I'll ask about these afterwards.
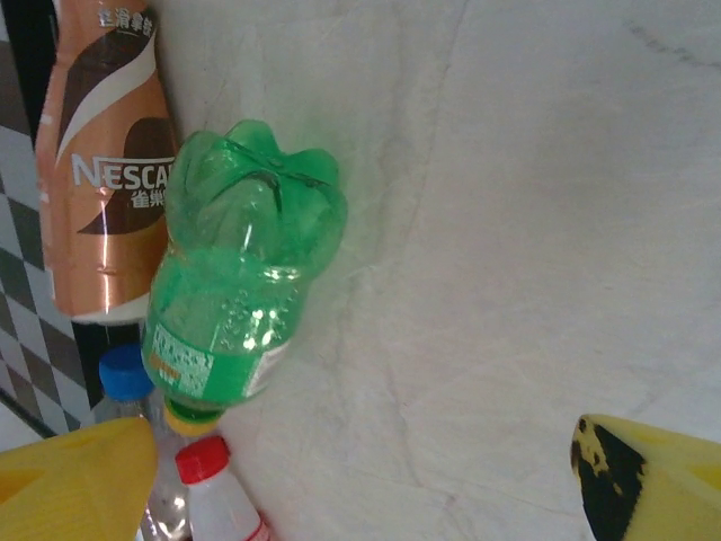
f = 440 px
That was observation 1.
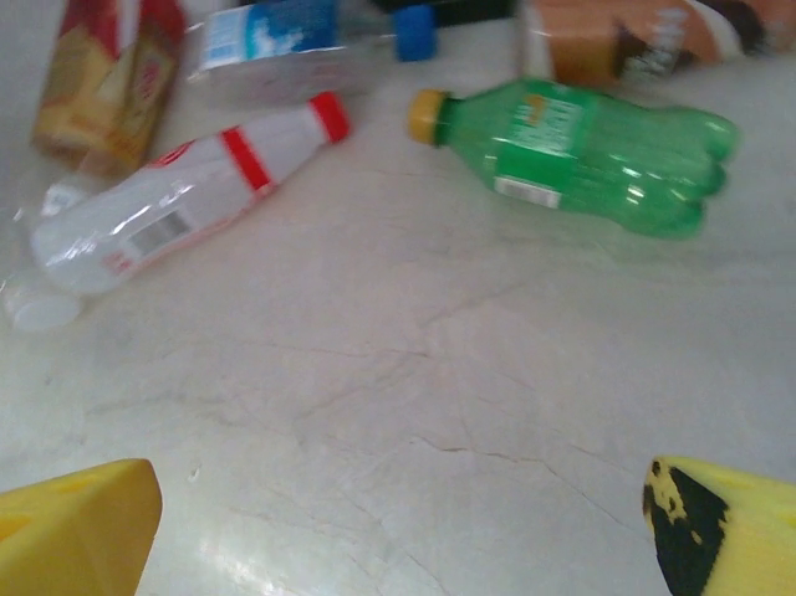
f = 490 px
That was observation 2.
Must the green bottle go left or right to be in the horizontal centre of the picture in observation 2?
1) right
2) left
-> 2) left
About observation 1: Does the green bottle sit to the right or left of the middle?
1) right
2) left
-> 2) left
